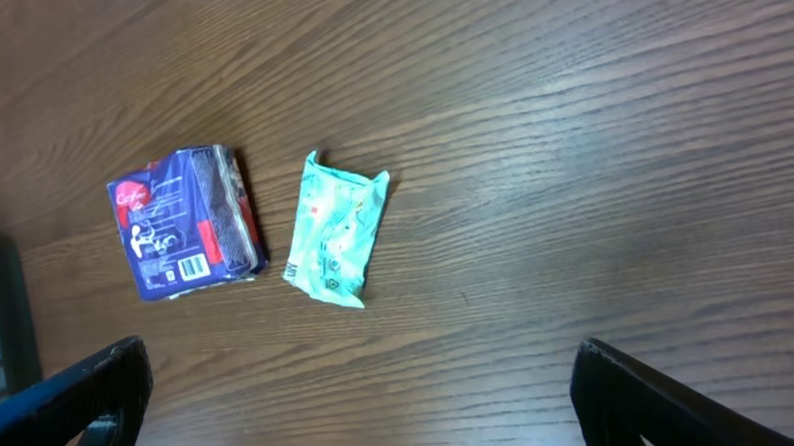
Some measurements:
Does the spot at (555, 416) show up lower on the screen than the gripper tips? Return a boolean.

true

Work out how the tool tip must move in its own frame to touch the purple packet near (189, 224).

left: 14.8 centimeters, then down: 10.4 centimeters, then forward: 26.3 centimeters

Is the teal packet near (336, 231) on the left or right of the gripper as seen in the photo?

left

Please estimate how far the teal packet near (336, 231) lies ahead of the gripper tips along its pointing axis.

23.1 centimeters

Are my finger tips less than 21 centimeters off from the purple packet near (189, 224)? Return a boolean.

false

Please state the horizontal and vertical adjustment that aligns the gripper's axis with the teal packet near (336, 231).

left: 1.9 centimeters, then down: 9.3 centimeters

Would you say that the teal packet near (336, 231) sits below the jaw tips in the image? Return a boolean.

false

